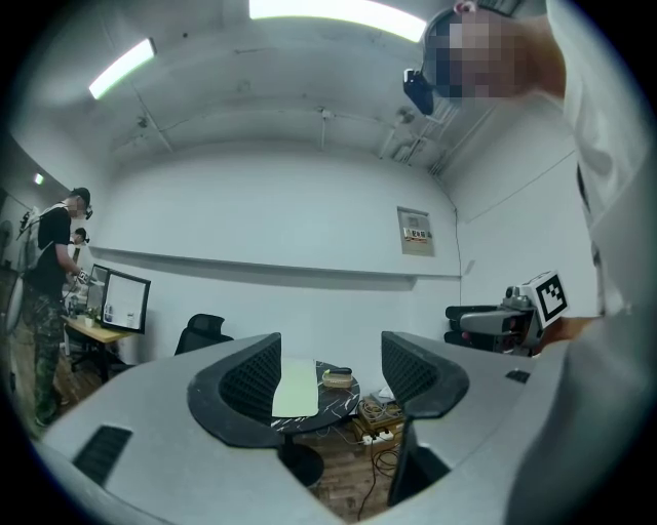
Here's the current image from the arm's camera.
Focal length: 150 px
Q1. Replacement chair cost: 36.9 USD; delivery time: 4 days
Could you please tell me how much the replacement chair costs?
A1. The replacement chair costs 36.9 USD.

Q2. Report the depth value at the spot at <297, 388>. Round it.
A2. 2 feet.

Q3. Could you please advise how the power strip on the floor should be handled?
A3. Keep it dry and avoid tugging its cords.

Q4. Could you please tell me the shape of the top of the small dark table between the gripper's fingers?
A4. Round.

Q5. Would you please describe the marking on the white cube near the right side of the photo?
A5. A black-and-white square fiducial marker pattern.

